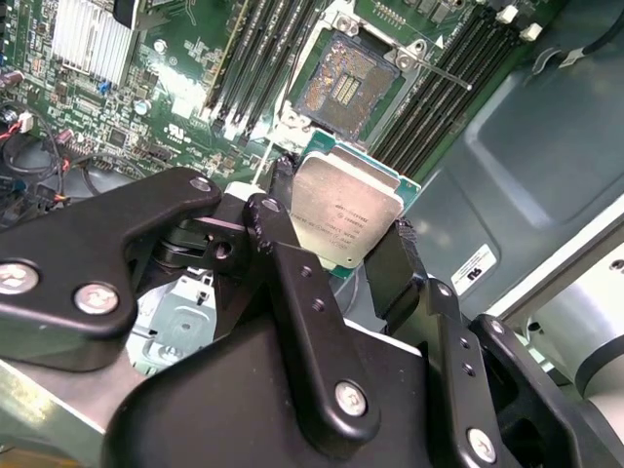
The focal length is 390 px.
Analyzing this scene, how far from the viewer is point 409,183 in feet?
0.496

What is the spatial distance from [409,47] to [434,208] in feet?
0.362

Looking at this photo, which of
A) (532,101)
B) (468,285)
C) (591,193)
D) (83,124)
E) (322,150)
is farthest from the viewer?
(83,124)

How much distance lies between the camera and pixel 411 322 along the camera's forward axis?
115mm

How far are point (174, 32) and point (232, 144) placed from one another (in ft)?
0.270

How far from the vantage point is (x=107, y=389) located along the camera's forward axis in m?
0.060

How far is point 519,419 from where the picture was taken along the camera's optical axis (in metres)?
0.096

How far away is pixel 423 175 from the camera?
0.304 m

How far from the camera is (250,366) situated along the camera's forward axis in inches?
2.64

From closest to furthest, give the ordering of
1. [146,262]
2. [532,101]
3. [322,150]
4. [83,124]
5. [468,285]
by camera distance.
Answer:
[146,262] < [322,150] < [468,285] < [532,101] < [83,124]

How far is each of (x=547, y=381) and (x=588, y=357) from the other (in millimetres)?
283

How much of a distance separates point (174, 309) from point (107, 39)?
0.183 m

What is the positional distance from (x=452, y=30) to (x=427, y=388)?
0.779ft

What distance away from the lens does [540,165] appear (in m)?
0.207

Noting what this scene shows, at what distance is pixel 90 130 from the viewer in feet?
0.933

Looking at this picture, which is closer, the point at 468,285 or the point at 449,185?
the point at 468,285

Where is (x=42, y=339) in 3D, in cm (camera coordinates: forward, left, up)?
(5.5, 3.9, -1.6)

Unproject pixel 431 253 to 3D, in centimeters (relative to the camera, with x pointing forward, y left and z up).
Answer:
(25.9, -8.1, -1.5)

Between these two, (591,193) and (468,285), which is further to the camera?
(468,285)

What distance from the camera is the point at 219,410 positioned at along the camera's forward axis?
5.7 centimetres

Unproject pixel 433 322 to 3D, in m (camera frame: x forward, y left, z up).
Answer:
(0.103, -0.033, -0.024)

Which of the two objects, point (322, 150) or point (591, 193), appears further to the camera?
point (591, 193)

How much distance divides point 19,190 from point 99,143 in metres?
0.064
